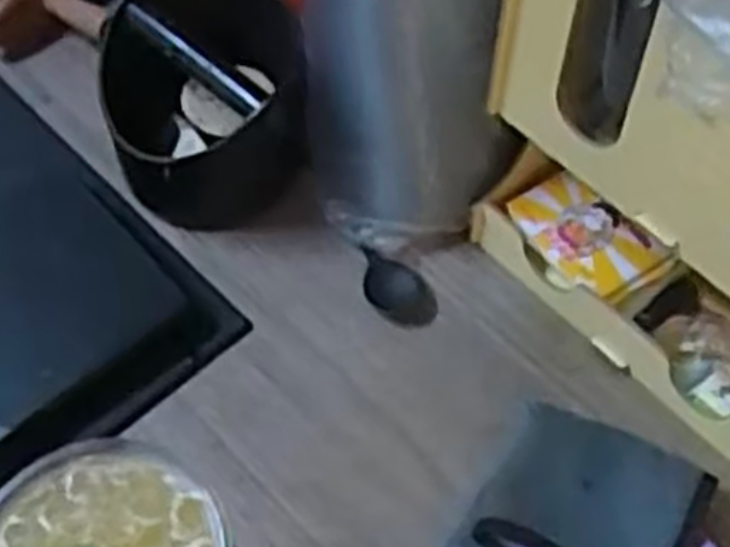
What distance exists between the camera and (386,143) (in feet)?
2.010

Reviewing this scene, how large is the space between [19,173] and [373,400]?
253 mm

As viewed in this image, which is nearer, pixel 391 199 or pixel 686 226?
pixel 686 226

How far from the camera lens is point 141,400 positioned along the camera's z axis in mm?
610

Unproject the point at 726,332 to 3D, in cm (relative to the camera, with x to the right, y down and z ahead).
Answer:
(19.7, 3.2, 59.9)

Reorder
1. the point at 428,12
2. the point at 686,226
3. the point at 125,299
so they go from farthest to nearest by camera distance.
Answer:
the point at 125,299
the point at 428,12
the point at 686,226

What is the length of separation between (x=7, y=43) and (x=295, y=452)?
1.126 ft

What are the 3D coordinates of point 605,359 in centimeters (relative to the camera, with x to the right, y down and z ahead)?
(13.6, 4.8, 62.7)

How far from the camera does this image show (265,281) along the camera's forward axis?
654 mm

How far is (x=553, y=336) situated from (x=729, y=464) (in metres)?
0.119

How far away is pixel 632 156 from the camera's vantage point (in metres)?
0.496

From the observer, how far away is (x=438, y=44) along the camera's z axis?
1.847 ft

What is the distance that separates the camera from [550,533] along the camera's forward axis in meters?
0.556

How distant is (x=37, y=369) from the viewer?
23.55 inches

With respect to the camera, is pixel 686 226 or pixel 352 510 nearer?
pixel 686 226

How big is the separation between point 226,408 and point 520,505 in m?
0.165

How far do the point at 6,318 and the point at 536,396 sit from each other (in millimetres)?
286

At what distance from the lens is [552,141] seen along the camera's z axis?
55.0 cm

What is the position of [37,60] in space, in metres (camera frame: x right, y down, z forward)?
(-0.212, -0.140, 0.741)

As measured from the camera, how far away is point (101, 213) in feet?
2.184

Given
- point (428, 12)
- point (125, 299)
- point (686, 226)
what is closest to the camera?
point (686, 226)

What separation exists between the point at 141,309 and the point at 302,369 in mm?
92
